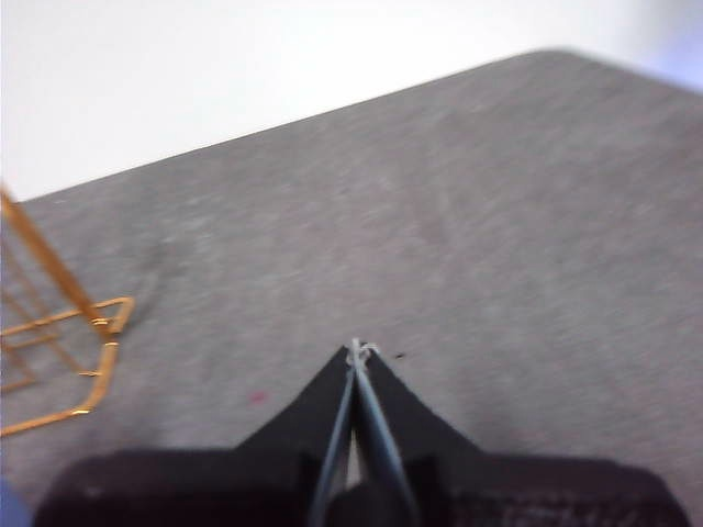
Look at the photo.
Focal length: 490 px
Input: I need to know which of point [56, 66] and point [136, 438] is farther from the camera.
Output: point [56, 66]
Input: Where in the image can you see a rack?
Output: [60, 329]
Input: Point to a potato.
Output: potato not found
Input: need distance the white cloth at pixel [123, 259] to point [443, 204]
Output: not in frame
